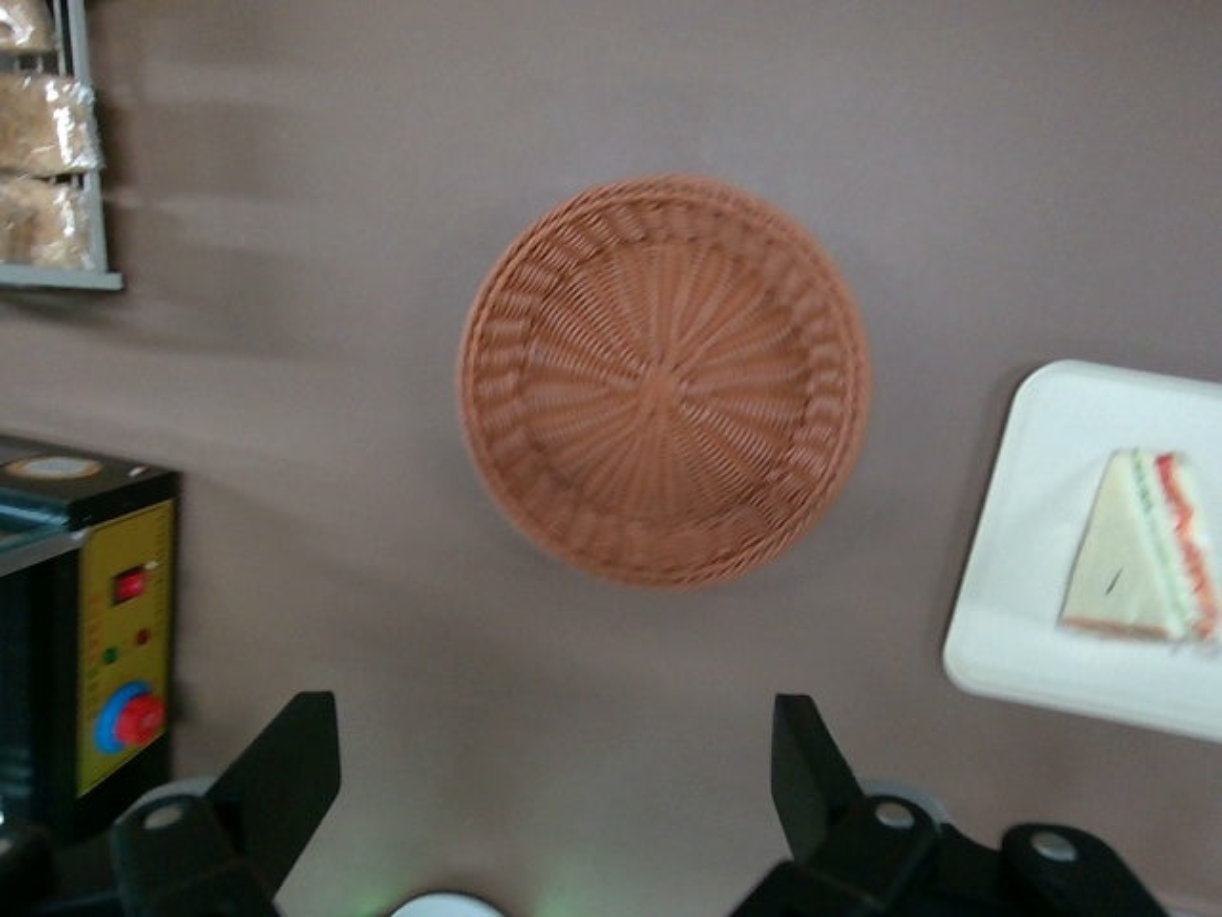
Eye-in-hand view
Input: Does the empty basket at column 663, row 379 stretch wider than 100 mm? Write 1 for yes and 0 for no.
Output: 1
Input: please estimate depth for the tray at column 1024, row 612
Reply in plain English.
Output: The camera is separated from the tray at column 1024, row 612 by 581 mm.
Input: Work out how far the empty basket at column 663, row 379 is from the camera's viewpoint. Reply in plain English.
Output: Along the camera's viewing axis, the empty basket at column 663, row 379 is 563 mm out.
